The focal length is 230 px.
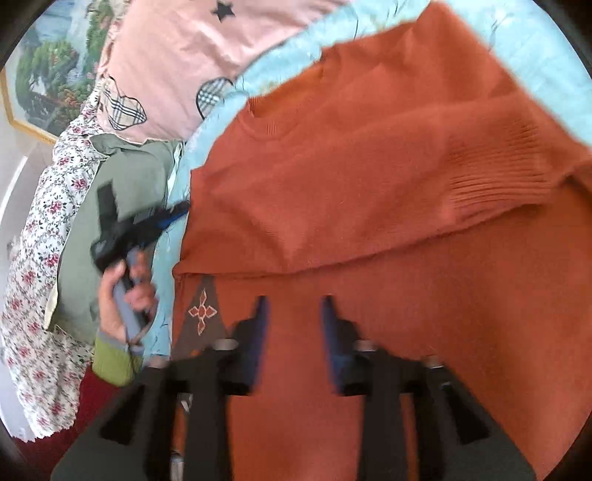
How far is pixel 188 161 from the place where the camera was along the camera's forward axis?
1.563 feet

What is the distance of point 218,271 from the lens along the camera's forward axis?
0.252 m

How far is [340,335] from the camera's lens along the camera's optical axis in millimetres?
86

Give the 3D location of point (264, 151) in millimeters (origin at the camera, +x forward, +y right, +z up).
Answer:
(257, -35, 110)

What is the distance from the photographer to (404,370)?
6.6cm

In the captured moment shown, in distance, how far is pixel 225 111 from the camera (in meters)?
0.388

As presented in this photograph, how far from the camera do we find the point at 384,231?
0.443 ft

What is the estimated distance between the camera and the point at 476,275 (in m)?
0.087

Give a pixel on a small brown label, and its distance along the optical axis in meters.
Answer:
[202,315], 0.253 meters

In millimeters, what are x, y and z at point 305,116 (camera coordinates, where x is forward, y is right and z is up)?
(223, 13, 140)

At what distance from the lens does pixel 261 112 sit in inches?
10.95

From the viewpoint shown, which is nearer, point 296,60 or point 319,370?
point 319,370

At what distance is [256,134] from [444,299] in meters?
0.281

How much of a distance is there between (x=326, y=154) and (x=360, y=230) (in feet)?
0.278

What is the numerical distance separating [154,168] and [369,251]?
0.603 meters

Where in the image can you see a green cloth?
[111, 178]

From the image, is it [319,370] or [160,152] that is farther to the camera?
[160,152]

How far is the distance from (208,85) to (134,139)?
0.336m

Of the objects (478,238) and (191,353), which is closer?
(478,238)
